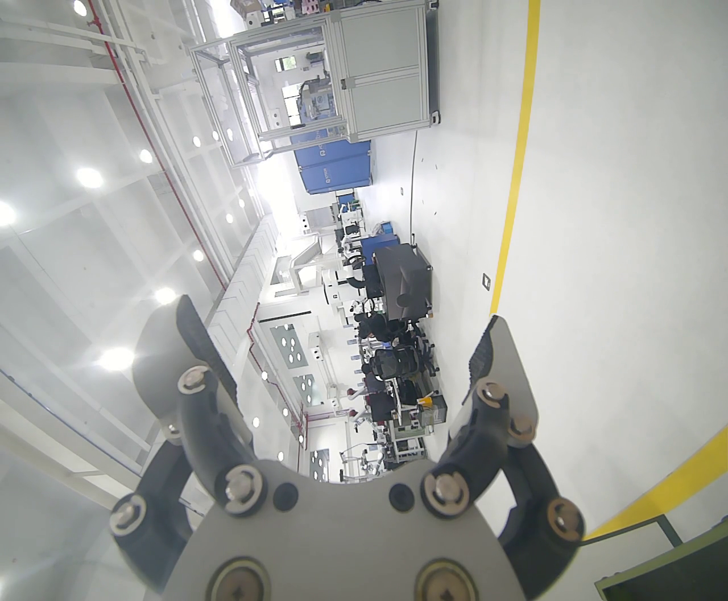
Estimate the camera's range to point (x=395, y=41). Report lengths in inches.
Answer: 68.4
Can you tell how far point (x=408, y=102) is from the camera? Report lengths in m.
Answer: 1.968
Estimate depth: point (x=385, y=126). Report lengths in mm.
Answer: 2058
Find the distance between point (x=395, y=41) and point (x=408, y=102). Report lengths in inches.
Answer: 14.9
